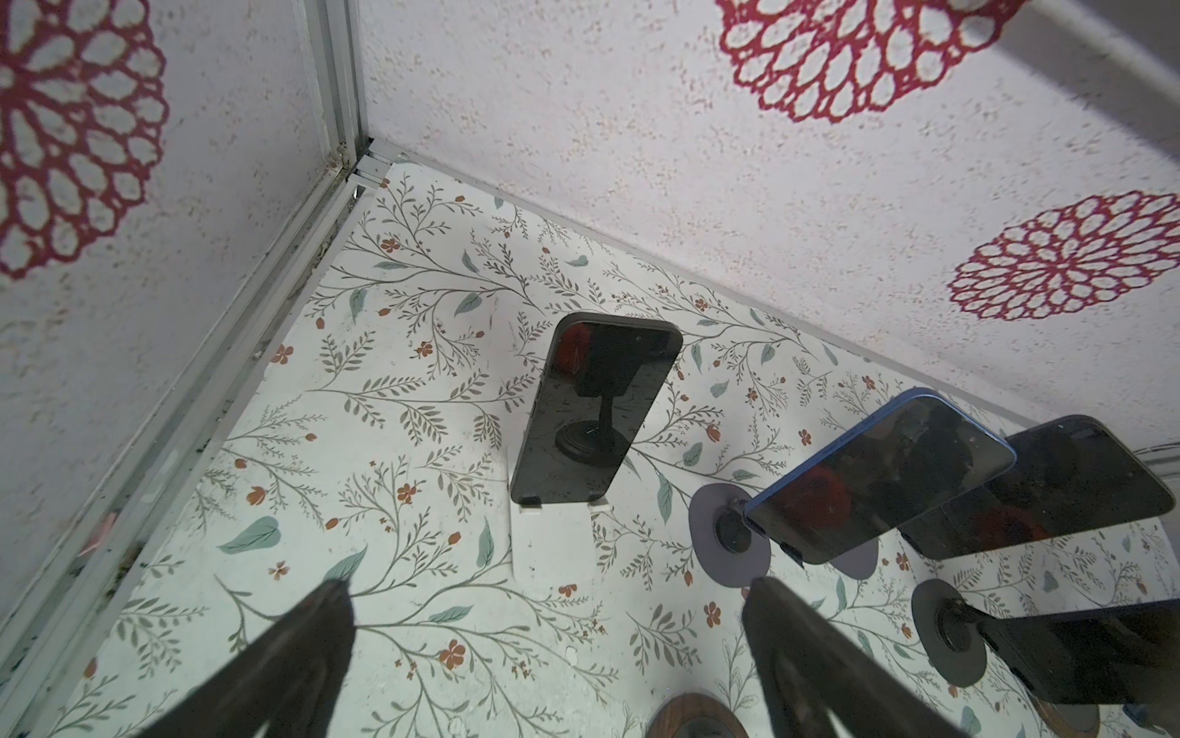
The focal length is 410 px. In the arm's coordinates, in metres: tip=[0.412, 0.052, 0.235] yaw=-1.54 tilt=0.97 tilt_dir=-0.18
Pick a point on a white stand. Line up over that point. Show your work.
White stand: pixel (552, 542)
Spot straight below the gripper: (469, 593)
Gap right in the picture ≈ 0.057 m
Gap up in the picture ≈ 0.031 m
Picture right, in the arm's axes = (cos(yaw), sin(yaw)) = (cos(-1.54), sin(-1.54)) = (0.031, -1.000)
Picture up, in the arm's axes = (-sin(yaw), cos(yaw)) = (1.000, 0.031)
Move = gap right × picture right + gap up × picture up = 0.057 × (0.031, -1.000) + 0.031 × (1.000, 0.031) = (0.033, -0.056) m
Target = tip + move = (0.412, 0.052) + (0.033, -0.056) = (0.445, -0.004) m
Length of the move = √(0.033² + (-0.056)²) = 0.065 m
Lined up before moving (within 0.02 m)? 0.065 ≥ 0.02, so no
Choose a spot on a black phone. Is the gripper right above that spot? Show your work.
Black phone: pixel (592, 410)
Spot straight below the gripper: (469, 593)
Gap right in the picture ≈ 0.050 m
Gap up in the picture ≈ 0.088 m
Picture right, in the arm's axes = (cos(yaw), sin(yaw)) = (cos(-1.54), sin(-1.54)) = (0.031, -1.000)
Picture up, in the arm's axes = (-sin(yaw), cos(yaw)) = (1.000, 0.031)
Move = gap right × picture right + gap up × picture up = 0.050 × (0.031, -1.000) + 0.088 × (1.000, 0.031) = (0.090, -0.047) m
Target = tip + move = (0.412, 0.052) + (0.090, -0.047) = (0.502, 0.005) m
Length of the move = √(0.090² + (-0.047)²) = 0.102 m
Lined up (within 0.02 m)? 0.102 ≥ 0.02, so no
